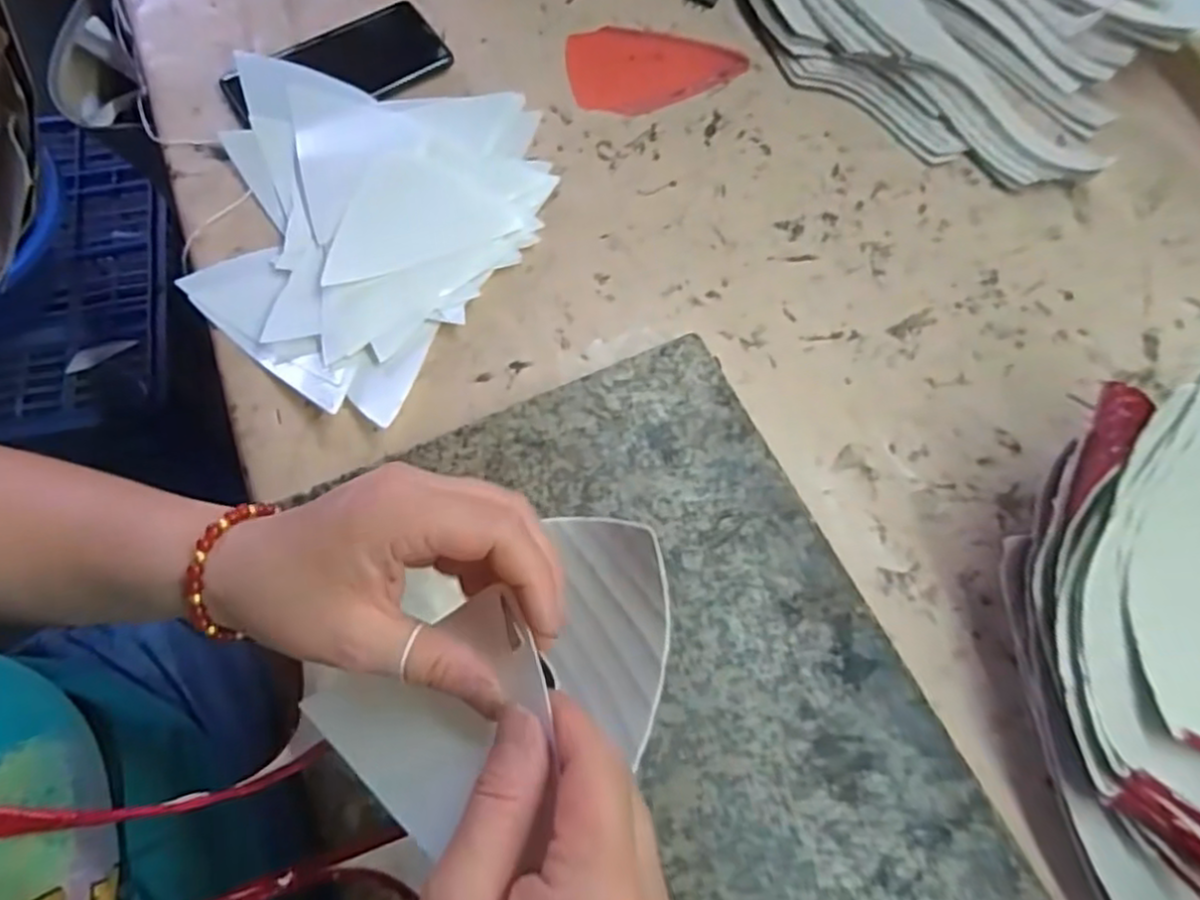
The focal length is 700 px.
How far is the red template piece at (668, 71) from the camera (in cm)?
54.5
